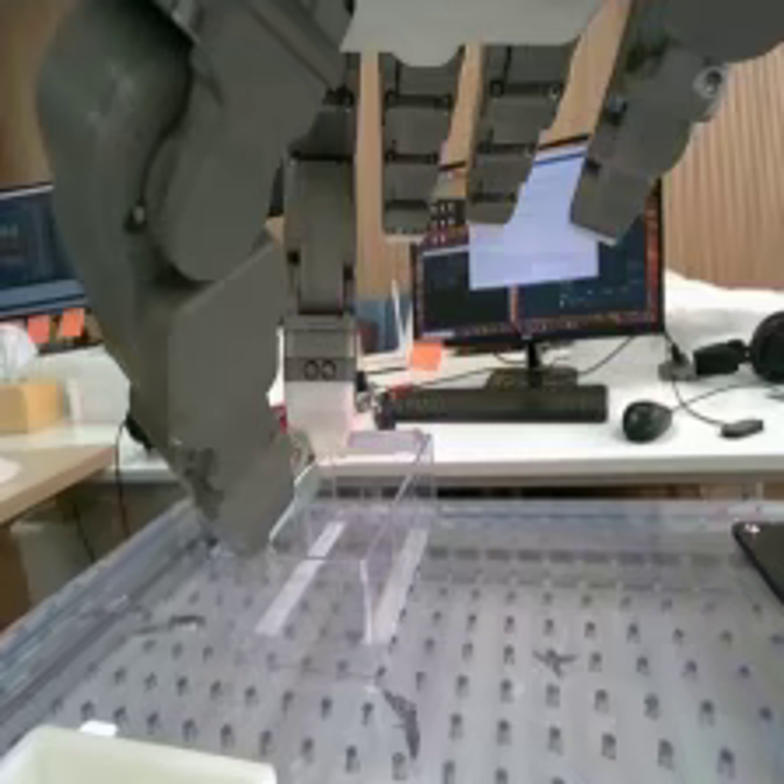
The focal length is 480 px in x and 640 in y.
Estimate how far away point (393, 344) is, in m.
2.689
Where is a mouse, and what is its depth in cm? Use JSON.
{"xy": [642, 421], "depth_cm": 73.4}
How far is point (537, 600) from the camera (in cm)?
32.8
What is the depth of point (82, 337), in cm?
164.4
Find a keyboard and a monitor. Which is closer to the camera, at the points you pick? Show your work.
Keyboard: pixel (554, 404), depth ≈ 89.3 cm
Monitor: pixel (537, 274), depth ≈ 104.8 cm
Depths: 89.3 < 104.8
Closer: keyboard
